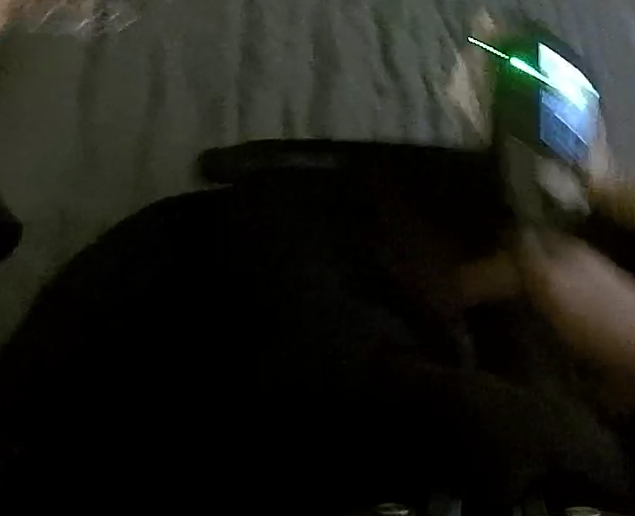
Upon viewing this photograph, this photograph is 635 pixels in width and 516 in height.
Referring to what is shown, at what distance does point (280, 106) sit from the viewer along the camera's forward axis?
43.5 cm

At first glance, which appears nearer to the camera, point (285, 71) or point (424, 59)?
point (285, 71)

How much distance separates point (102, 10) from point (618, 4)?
80.3 centimetres

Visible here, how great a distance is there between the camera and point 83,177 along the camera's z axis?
1.105ft

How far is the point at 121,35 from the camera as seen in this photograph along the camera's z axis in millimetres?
396

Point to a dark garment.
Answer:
(297, 339)

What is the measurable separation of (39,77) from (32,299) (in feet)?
0.449

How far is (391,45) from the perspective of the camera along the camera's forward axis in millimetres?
532

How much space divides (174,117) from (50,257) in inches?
4.78

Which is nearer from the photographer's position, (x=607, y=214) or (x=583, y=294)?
(x=583, y=294)

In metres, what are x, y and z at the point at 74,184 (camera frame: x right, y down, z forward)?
(-0.130, -0.040, 0.332)

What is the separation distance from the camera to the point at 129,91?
378 mm

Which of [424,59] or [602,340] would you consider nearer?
[602,340]

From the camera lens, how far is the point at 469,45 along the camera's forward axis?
59.7cm

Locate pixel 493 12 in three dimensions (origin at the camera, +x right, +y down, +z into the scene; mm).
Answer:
(175, -265, 656)

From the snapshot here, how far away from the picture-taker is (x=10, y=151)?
0.321m

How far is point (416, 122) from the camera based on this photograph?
0.499m

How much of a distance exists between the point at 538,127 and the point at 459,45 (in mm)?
373
